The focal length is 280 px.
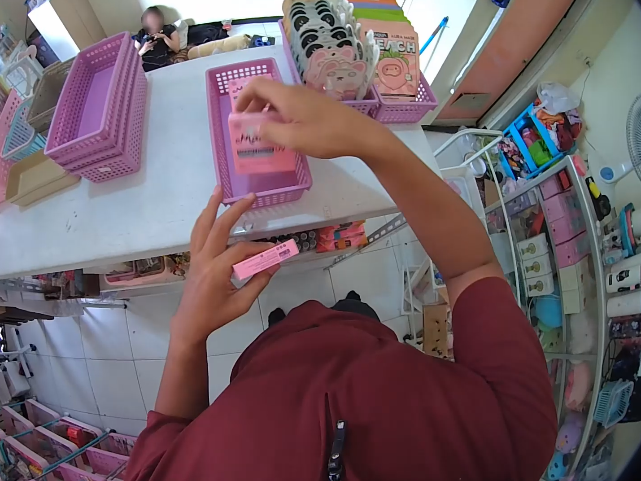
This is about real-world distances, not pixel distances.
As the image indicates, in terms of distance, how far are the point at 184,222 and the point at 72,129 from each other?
262mm

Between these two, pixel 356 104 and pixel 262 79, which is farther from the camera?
pixel 356 104

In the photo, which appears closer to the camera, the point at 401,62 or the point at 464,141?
the point at 401,62

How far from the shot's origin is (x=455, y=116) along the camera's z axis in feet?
5.39

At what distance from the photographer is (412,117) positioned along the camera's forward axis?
44.8 centimetres

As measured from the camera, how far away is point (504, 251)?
125.5 centimetres

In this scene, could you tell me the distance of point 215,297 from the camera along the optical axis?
286 millimetres

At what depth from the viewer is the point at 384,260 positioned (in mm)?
1514

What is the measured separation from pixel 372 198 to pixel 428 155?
170 mm

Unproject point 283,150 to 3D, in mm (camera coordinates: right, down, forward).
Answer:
(-44, -110, 325)

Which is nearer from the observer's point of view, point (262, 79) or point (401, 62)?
point (262, 79)

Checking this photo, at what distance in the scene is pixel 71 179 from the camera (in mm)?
345

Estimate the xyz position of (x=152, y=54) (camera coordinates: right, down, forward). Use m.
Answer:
(-1.241, -1.449, 1.479)

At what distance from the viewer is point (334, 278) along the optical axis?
60.52 inches

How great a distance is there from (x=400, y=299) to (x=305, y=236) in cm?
90.6

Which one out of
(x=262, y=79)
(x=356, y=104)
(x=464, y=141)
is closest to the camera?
(x=262, y=79)

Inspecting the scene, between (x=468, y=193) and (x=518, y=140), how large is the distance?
1.00m

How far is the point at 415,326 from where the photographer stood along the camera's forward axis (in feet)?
4.53

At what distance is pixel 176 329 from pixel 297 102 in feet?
0.99

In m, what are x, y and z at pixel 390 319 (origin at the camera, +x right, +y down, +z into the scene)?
(0.397, 0.436, 1.466)

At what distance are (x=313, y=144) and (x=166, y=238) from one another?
0.26m

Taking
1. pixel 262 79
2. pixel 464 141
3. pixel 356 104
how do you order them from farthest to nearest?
pixel 464 141 > pixel 356 104 > pixel 262 79

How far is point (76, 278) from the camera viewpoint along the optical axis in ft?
2.03
